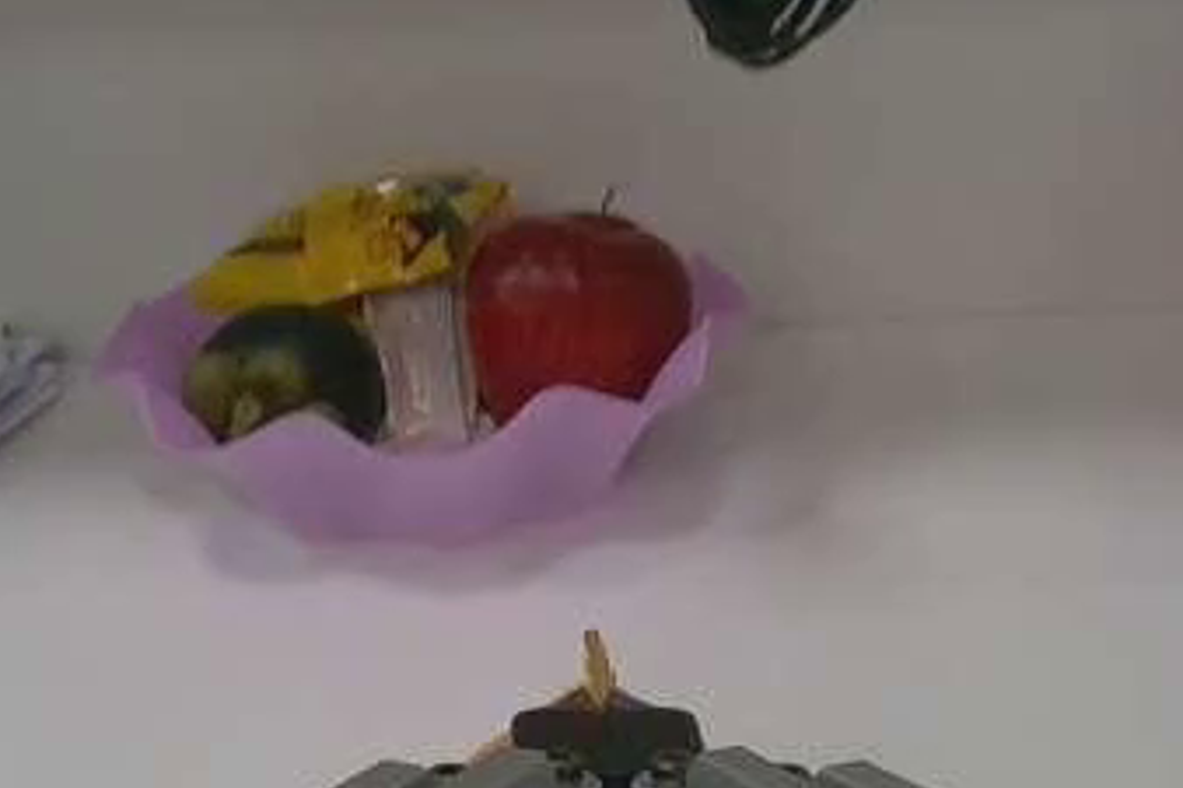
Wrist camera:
How big is the yellow packet along its longest side? Tell me briefly.
Looks like 10.4 cm.
